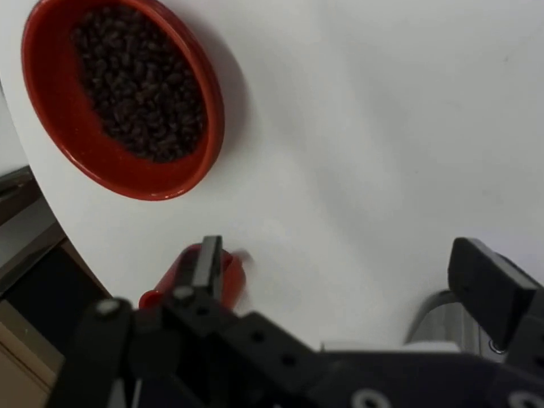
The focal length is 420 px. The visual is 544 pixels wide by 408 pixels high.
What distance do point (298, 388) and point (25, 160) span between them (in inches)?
37.23

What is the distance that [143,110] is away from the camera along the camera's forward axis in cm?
34.3

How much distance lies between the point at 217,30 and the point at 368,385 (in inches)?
11.75

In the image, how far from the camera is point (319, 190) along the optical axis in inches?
14.19

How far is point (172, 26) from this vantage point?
265mm

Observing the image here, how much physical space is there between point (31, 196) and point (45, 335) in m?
0.291

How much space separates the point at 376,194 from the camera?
344 millimetres

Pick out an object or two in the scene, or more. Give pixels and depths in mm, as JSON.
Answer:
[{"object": "toaster", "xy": [451, 323], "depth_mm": 359}]

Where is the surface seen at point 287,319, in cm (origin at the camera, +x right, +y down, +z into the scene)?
(1.8, 13.2, 47.7)

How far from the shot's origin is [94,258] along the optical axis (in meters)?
0.549

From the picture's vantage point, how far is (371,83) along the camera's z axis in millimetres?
297

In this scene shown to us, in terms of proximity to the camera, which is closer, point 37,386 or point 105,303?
point 105,303

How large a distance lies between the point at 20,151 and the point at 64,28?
0.618 metres

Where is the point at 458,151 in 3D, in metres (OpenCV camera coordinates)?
(0.133, -0.038, 0.302)

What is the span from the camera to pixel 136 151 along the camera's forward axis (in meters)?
0.366

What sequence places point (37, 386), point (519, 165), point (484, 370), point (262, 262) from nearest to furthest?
1. point (484, 370)
2. point (519, 165)
3. point (262, 262)
4. point (37, 386)

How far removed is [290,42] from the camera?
30.2cm

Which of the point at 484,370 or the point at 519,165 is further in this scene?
the point at 519,165
